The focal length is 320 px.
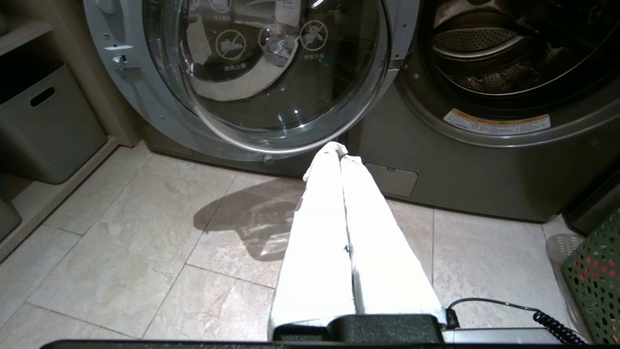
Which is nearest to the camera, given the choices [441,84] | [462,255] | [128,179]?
[441,84]

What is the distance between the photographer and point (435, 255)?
3.098 ft

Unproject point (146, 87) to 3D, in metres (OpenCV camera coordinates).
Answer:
(-0.279, -0.157, 0.524)

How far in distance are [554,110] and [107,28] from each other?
36.92 inches

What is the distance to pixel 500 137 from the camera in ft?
2.670

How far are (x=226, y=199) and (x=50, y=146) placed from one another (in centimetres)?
54.4

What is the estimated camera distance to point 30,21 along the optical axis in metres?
0.812

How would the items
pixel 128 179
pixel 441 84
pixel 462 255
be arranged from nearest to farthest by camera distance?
pixel 441 84 → pixel 462 255 → pixel 128 179

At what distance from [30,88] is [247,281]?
0.788m

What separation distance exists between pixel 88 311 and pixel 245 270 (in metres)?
0.417

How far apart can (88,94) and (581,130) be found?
1408mm

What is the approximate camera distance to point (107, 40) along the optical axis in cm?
46.5

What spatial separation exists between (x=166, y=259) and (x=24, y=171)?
1.821 ft

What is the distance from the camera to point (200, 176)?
3.740 feet

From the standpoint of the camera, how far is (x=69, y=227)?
3.240 ft

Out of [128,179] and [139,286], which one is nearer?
[139,286]

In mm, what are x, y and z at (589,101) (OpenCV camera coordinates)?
(639, -185, 726)

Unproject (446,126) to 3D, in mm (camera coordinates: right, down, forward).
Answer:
(352, -144, 832)

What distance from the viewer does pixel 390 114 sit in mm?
828

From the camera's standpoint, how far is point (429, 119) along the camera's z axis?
2.701ft

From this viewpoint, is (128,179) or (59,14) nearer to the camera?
(59,14)

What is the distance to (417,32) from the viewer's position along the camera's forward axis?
704 millimetres

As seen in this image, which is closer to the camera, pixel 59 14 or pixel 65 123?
pixel 59 14
